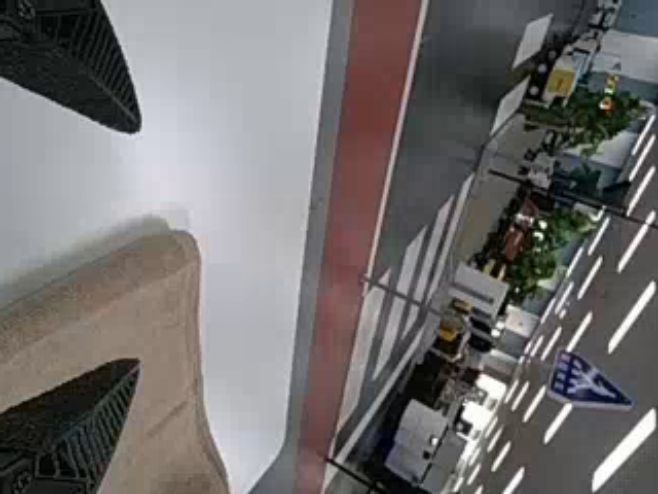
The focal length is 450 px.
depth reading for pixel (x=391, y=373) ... 6.63 m
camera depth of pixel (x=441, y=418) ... 7.94 m
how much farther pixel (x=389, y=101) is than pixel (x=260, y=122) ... 2.42 m
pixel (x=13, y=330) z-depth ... 0.26 m
